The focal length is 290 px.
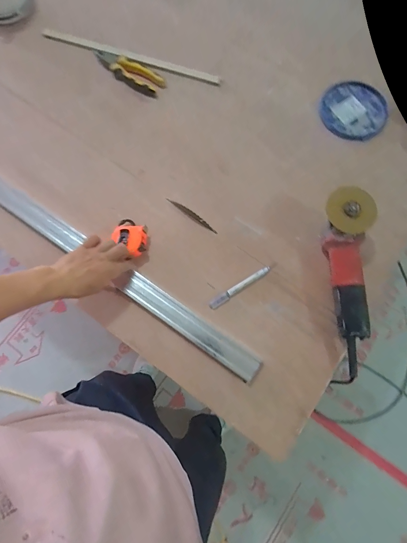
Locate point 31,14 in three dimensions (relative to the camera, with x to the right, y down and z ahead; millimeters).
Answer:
(-466, -695, 782)

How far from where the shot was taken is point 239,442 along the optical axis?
1.13m

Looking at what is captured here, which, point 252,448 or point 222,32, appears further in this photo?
point 252,448

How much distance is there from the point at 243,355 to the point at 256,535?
3.282ft

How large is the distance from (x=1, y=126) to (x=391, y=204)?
943 mm

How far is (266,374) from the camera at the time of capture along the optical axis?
535 millimetres

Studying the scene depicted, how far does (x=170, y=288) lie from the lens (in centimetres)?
67.8

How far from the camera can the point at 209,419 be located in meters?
1.14

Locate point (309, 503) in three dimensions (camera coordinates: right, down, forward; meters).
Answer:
(0.407, 0.887, 1.106)

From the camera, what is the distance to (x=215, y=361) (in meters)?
0.56

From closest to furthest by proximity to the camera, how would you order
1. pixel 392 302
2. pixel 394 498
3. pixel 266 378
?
1. pixel 266 378
2. pixel 394 498
3. pixel 392 302

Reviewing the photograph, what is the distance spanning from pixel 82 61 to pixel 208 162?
1.334 feet

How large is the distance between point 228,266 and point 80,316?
93.6 centimetres

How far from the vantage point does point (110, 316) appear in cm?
57.3

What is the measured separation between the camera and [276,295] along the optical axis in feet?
1.93

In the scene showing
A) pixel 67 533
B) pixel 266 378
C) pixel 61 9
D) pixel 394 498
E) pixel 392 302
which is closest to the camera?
pixel 67 533

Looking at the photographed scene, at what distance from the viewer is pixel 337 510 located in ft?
3.57

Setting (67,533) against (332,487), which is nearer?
(67,533)

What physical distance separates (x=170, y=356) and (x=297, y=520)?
3.459 ft

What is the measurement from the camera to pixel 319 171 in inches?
25.10

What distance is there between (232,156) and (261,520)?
4.269 ft

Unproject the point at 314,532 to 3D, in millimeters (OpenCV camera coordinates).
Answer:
(416, 974, 1078)

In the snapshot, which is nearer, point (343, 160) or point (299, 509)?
point (343, 160)
